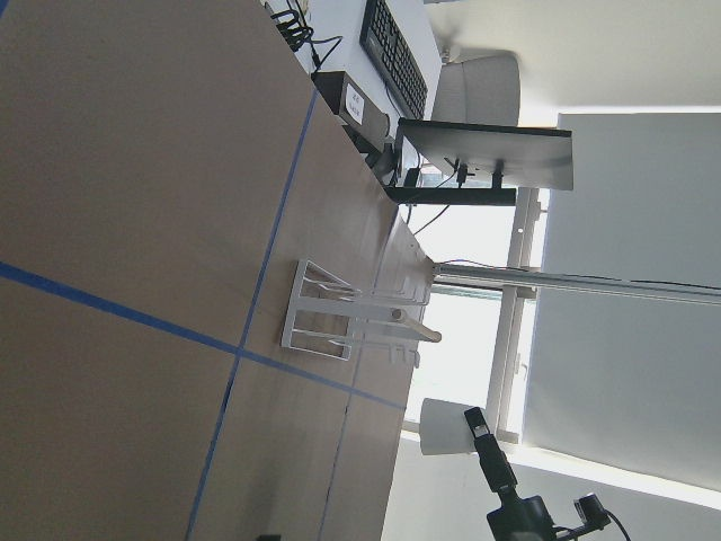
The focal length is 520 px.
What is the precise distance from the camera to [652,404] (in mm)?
2267

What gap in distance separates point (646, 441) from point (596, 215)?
3.529 feet

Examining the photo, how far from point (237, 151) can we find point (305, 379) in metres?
0.387

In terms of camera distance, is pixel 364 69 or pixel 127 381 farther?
pixel 364 69

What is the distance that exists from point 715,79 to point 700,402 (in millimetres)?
1423

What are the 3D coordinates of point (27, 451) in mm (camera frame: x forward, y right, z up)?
(414, -265, -141)

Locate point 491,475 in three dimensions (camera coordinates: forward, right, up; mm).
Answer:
(624, 156, -240)

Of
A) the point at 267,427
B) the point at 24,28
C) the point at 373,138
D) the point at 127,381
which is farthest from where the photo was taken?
the point at 373,138

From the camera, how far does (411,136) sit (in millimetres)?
1066

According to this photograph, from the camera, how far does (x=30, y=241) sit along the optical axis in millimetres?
400

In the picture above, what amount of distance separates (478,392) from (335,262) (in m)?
2.055

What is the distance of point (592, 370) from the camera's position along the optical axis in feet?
7.862

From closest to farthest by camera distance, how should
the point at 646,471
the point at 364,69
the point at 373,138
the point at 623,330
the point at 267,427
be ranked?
the point at 267,427 < the point at 373,138 < the point at 364,69 < the point at 646,471 < the point at 623,330

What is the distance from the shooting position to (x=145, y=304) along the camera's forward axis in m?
0.514

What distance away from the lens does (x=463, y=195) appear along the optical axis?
1222 millimetres

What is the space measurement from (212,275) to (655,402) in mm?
2271

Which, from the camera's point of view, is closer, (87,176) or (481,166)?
(87,176)

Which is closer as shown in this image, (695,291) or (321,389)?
(321,389)

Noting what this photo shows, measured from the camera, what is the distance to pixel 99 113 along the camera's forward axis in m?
0.444

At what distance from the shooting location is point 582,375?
2403mm

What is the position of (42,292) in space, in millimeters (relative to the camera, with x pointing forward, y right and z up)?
(413, -252, -15)

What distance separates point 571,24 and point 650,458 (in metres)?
1.849

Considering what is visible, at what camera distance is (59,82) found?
408mm
